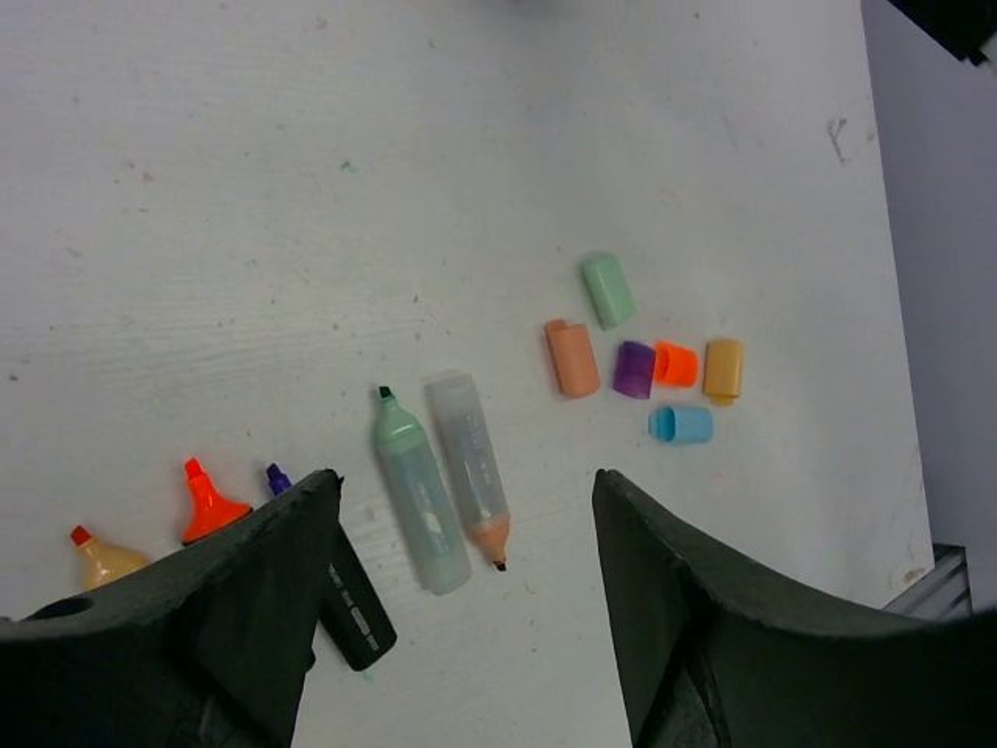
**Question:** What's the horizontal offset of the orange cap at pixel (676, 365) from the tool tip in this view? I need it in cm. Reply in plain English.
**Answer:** Just about 11.8 centimeters right.

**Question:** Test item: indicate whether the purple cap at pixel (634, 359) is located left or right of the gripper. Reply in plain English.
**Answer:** Right, that's it.

